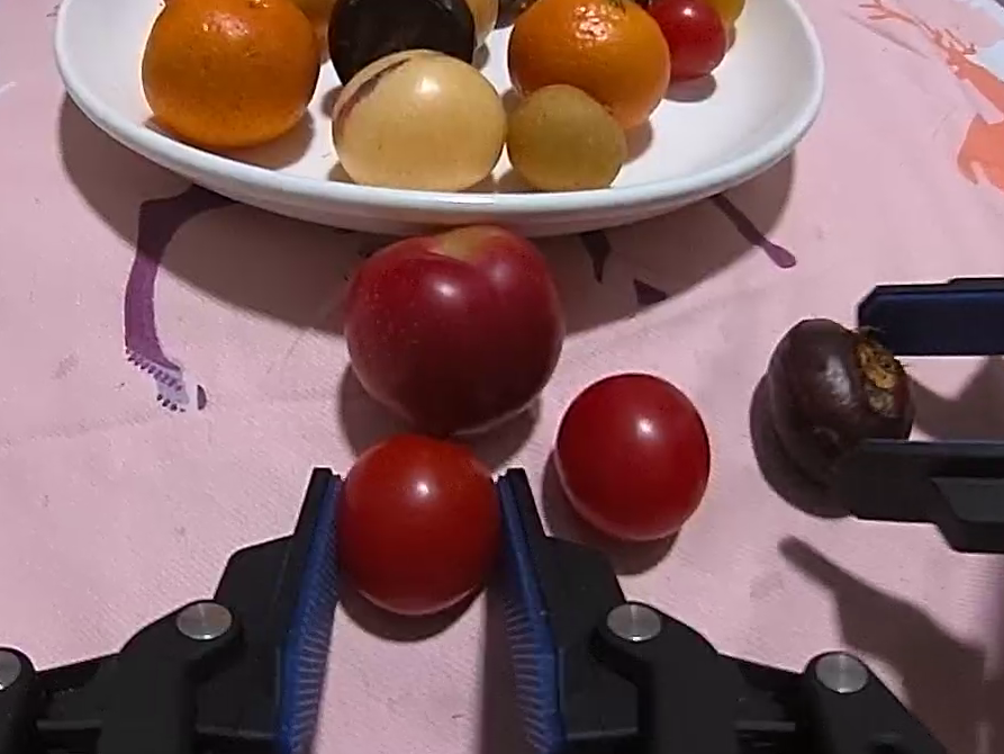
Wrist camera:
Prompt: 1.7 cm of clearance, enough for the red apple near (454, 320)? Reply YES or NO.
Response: NO

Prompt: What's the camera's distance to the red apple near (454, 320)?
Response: about 11.5 cm

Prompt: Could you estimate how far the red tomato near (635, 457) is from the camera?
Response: about 11.1 cm

